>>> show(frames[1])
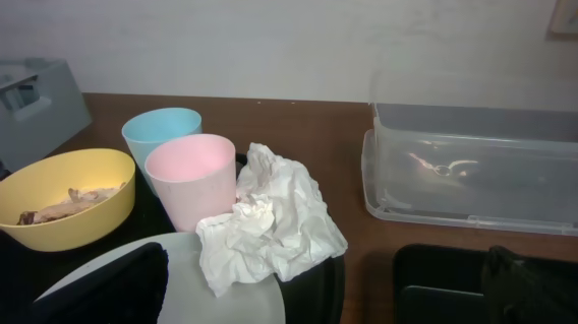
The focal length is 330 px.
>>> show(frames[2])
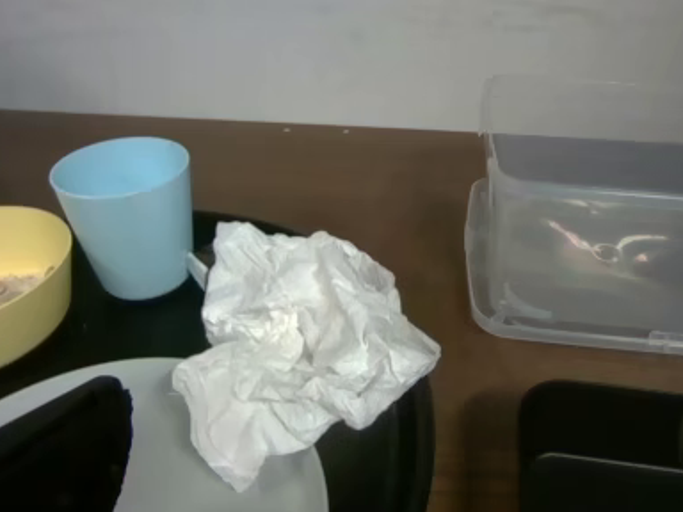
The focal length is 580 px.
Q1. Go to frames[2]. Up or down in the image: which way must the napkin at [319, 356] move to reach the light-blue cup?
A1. up

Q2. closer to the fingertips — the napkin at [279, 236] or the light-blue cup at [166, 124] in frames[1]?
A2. napkin

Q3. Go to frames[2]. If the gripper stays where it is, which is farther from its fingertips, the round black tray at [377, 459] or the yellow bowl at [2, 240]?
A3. yellow bowl

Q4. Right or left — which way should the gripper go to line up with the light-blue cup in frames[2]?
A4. left

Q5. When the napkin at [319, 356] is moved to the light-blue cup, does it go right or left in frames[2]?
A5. left

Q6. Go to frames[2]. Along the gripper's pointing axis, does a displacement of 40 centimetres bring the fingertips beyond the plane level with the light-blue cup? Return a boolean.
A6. true

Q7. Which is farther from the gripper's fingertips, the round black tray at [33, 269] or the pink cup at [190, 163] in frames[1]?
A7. round black tray

